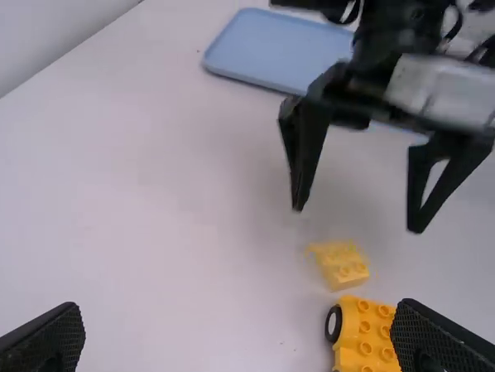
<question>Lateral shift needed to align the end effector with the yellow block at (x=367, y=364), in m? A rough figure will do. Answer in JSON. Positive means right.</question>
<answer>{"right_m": 0.09}</answer>
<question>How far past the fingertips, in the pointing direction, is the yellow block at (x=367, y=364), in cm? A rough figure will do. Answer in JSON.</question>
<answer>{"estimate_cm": 8}</answer>
